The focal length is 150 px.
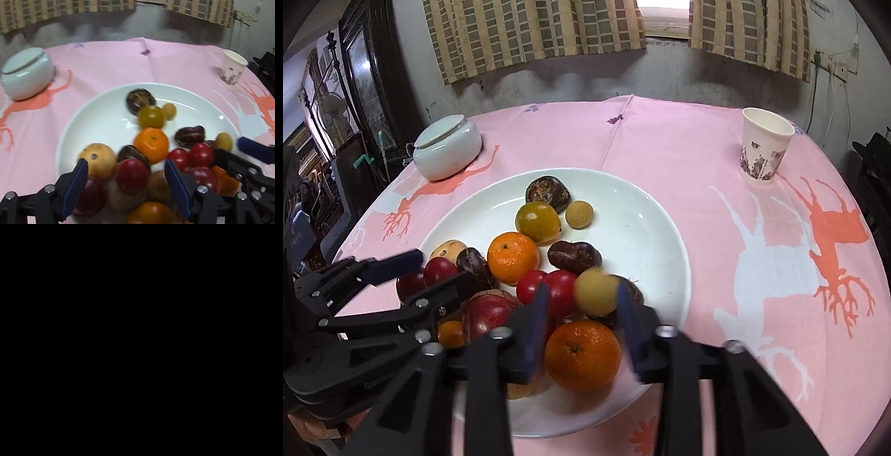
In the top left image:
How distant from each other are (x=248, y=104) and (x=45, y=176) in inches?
17.09

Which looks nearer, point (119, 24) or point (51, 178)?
point (51, 178)

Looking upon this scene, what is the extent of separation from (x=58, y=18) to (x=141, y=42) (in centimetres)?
65.6

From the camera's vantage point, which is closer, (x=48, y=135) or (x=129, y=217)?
(x=129, y=217)

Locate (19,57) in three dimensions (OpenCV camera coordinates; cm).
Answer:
(-25.1, -12.5, 22.1)

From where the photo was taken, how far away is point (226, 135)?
16.1 centimetres

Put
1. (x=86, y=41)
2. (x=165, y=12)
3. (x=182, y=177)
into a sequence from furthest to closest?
(x=86, y=41) > (x=165, y=12) > (x=182, y=177)

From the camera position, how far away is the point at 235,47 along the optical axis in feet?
2.910

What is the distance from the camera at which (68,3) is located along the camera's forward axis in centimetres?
54.2

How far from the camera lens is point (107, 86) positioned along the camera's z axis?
0.913 ft

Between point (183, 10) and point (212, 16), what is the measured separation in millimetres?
174

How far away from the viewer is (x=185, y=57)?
15.73 inches

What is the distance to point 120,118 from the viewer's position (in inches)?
8.83

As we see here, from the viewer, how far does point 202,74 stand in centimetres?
34.7

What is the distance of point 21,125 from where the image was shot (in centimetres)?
20.0

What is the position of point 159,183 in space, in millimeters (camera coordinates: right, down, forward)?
(22, 68, 127)

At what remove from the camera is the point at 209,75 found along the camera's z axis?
350 mm

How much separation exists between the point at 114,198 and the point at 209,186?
3.41 inches

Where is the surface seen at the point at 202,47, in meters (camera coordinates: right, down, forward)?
(0.257, -0.256, 0.492)

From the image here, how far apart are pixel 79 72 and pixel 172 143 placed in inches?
9.98

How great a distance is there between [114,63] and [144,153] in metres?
0.255

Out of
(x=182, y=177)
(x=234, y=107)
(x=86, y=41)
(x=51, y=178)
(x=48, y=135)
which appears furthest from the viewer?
(x=86, y=41)
